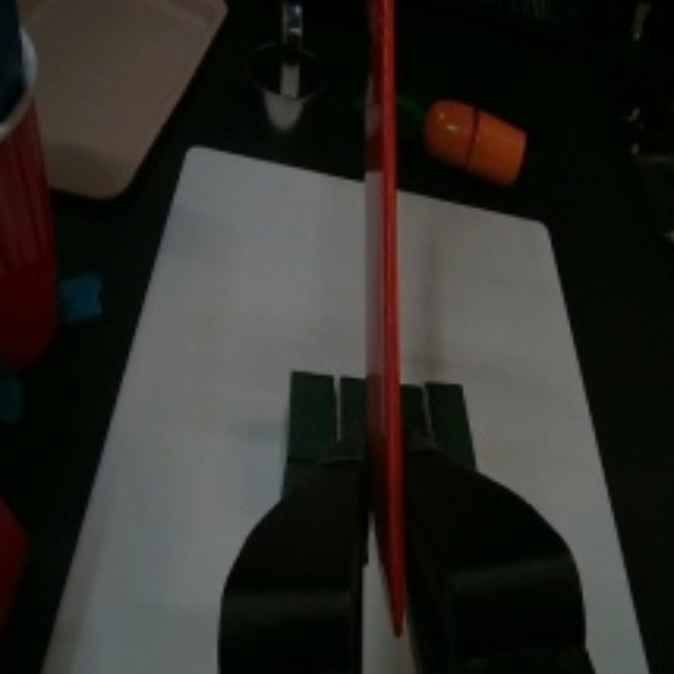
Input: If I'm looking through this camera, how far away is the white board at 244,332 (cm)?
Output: Roughly 27.6cm.
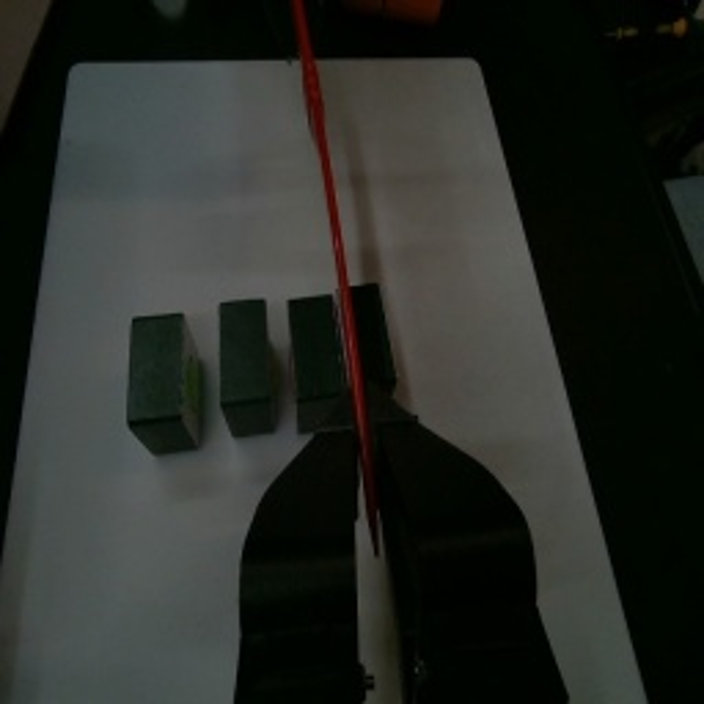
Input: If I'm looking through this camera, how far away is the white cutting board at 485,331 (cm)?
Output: Roughly 22.6cm.
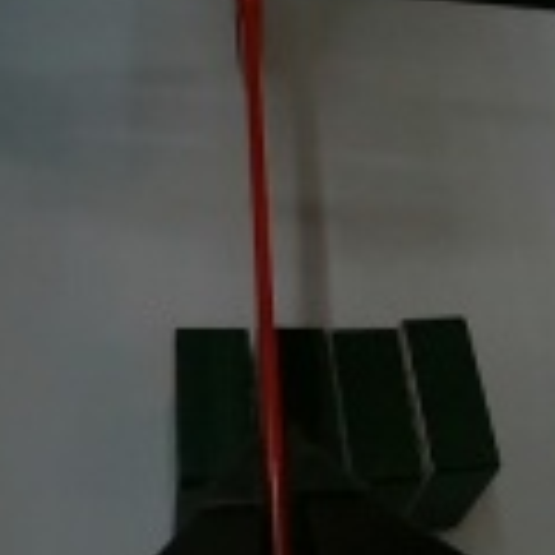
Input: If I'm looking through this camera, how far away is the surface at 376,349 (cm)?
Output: Roughly 20.1cm.
